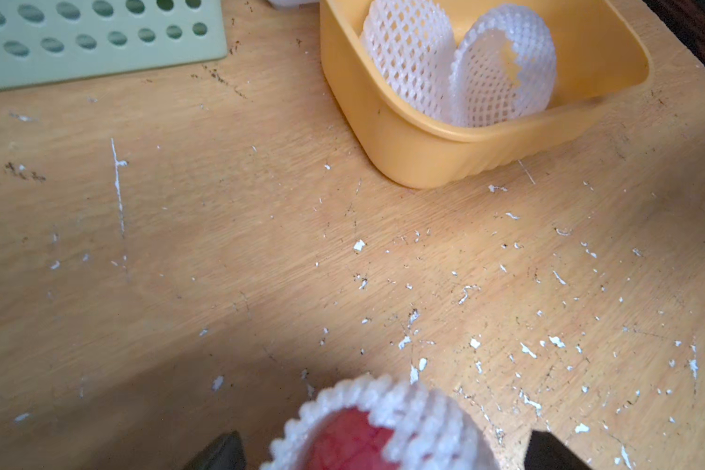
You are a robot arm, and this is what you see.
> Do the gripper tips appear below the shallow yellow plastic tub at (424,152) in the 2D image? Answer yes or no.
yes
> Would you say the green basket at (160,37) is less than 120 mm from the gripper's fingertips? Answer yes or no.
no
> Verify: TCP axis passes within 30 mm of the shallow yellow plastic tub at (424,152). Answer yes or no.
no
